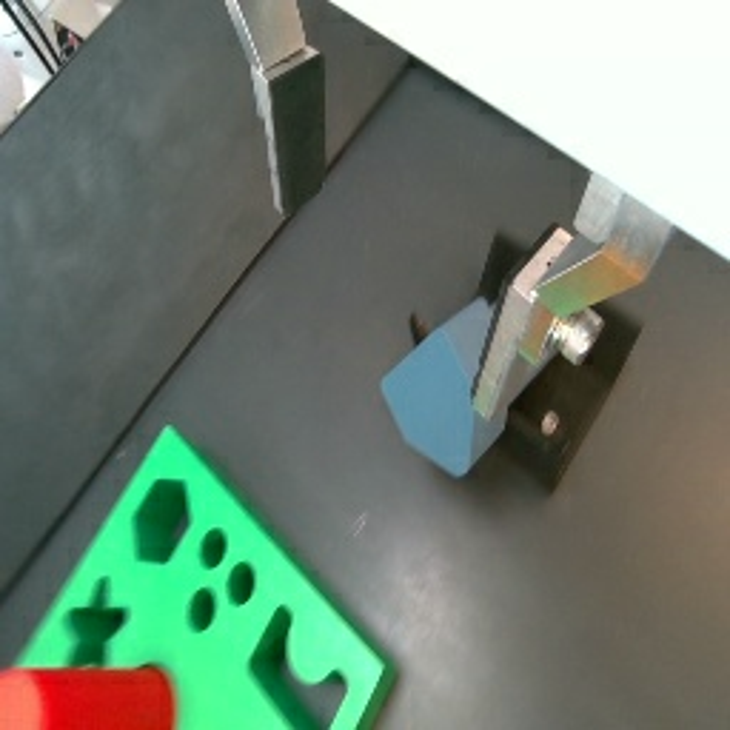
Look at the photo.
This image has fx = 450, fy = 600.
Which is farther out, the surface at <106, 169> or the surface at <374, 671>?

surface at <106, 169>

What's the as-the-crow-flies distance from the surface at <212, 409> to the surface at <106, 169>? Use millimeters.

195

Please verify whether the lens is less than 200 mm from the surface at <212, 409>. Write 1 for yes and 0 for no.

0

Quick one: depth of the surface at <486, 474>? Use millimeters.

338

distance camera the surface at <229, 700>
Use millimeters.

286

